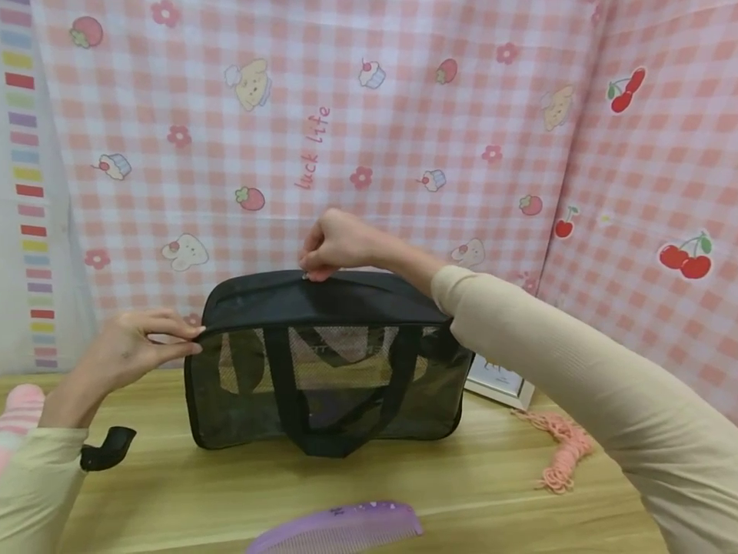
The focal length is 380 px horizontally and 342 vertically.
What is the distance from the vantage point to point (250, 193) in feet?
1.979

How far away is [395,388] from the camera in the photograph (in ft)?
1.516

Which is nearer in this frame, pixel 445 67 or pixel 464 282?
pixel 464 282

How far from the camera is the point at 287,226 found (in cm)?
64.2

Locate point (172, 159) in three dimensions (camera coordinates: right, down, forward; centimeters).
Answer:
(-29.8, -19.7, 56.4)

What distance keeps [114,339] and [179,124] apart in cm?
37.4

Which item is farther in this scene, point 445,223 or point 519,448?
point 445,223

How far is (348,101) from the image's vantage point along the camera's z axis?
23.46 inches

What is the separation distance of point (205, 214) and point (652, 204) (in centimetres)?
67.6

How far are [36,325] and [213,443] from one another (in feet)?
1.343

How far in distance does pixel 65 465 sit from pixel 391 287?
1.179 ft

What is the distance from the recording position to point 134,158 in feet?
1.808

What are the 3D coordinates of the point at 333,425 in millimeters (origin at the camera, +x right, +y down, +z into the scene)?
(-48, 225, 519)

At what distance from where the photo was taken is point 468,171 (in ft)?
2.239

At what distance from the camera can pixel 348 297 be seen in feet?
1.499

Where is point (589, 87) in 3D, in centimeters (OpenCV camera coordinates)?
(39.1, -37.4, 71.2)

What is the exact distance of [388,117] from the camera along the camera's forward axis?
61.3 cm

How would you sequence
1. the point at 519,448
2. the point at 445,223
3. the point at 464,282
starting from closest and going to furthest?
the point at 464,282 → the point at 519,448 → the point at 445,223

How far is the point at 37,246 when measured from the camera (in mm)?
570

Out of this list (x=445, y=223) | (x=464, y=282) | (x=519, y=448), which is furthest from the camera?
(x=445, y=223)

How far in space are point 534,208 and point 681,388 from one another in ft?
1.811

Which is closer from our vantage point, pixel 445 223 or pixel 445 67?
pixel 445 67

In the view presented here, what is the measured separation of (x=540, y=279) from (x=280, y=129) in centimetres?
59.2
